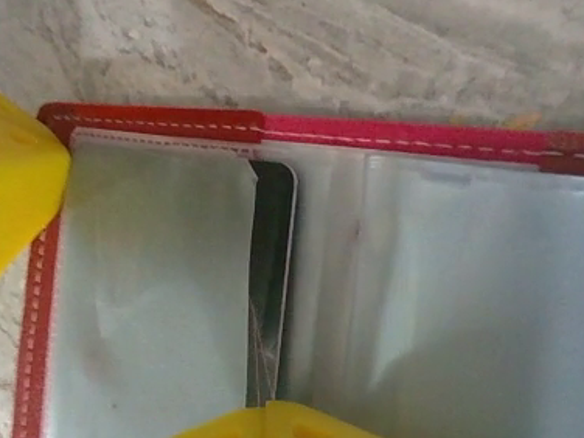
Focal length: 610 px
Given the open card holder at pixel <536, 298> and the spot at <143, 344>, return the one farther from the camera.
The spot at <143, 344>, it's more distant.

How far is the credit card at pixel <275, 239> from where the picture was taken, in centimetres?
Its depth is about 10.0 centimetres.

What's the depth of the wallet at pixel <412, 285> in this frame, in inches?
Somewhere near 3.5 inches.

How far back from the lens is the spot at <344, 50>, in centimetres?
Approximately 9.4 centimetres.

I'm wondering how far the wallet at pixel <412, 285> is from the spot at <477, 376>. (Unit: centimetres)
They're about 1.5 centimetres apart.

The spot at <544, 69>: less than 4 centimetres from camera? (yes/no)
No

